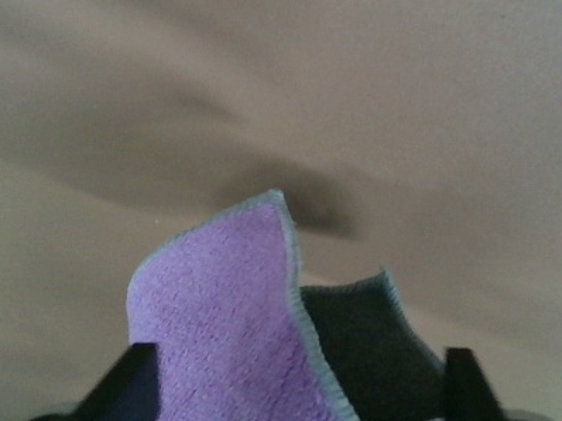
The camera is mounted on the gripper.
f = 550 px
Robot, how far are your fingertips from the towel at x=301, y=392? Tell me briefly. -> The distance separating the towel at x=301, y=392 from the fingertips is 6 mm.
